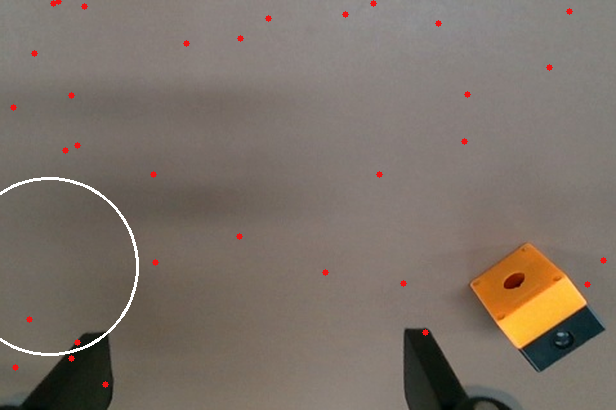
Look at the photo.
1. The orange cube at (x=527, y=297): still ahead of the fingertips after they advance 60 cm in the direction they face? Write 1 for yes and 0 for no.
0
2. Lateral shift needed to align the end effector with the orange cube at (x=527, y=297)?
right 21.9 cm
